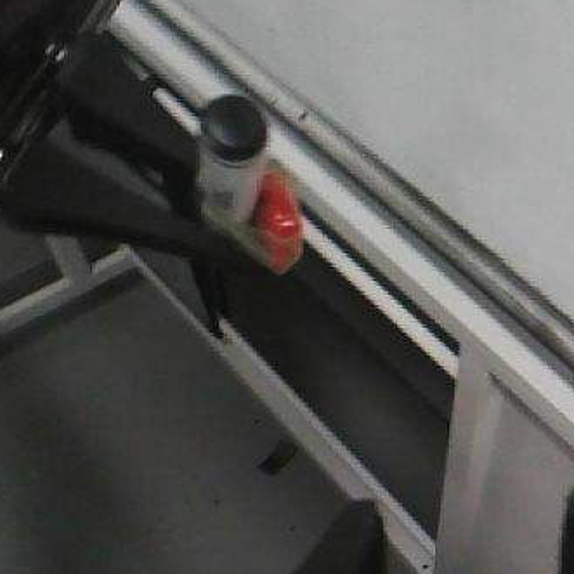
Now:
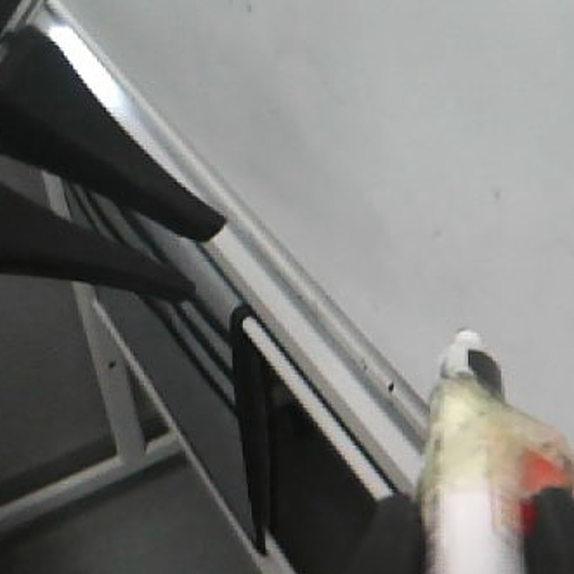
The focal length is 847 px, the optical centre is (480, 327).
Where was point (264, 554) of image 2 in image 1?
[221, 337]
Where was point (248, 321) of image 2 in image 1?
[158, 91]
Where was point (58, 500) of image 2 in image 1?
[13, 324]
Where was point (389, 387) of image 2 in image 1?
[301, 117]
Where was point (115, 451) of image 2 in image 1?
[61, 274]
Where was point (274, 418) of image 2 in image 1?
hidden
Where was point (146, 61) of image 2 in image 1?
out of view
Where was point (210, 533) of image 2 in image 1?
[172, 345]
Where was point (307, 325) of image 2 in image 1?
[219, 73]
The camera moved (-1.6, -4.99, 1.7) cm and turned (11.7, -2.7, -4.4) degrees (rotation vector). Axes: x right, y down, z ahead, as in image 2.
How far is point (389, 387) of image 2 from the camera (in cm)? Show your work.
Same point in image 1: (301, 117)
Lens distortion: small
With the camera's turn undone = (301, 117) rotated by (-11.7, 2.7, 4.4) degrees = (357, 284)
Shift in y = 284 - 387 = -103 px
Pixels from centre = 284 - 327 = -43 px
Depth = (focal length · move down - pixels from centre · move ahead) / shift = (847 · (-4.99) - (-43) · 1.7) / (-103) = (-4226.53 - (-73.1)) / (-103) = -4153.43 / (-103) = 40.3 cm
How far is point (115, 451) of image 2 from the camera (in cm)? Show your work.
Same point in image 1: (61, 274)
Lens distortion: small
With the camera's turn undone = (61, 274) rotated by (-11.7, 2.7, 4.4) degrees = (107, 417)
Shift in y = 417 - 451 = -34 px
Pixels from centre = 417 - 327 = 90 px
Depth = (focal length · move down - pixels from centre · move ahead) / shift = (847 · (-4.99) - 90 · 1.7) / (-34) = (-4226.53 - 153) / (-34) = -4379.53 / (-34) = 128.8 cm
